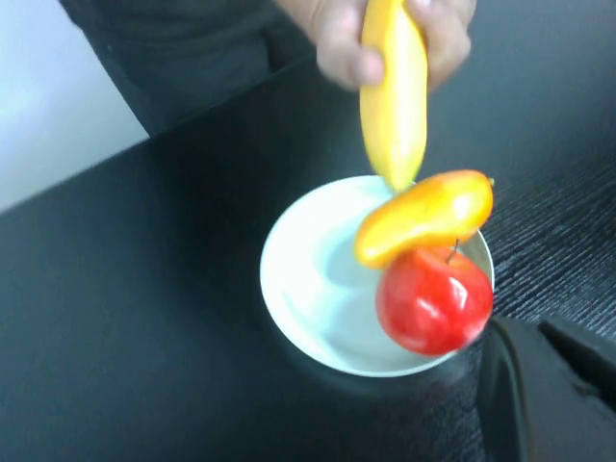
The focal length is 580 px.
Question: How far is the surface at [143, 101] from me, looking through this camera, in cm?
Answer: About 69.5 cm.

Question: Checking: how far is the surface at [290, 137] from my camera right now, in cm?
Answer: The camera is 59.4 cm from the surface at [290, 137].

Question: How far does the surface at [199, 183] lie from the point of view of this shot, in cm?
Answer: The surface at [199, 183] sits about 57.3 cm away.

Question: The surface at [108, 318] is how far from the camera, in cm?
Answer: It's roughly 50.1 cm from the lens.

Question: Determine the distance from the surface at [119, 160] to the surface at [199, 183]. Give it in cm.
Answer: Around 9.4 cm.

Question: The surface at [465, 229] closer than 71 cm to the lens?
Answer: yes

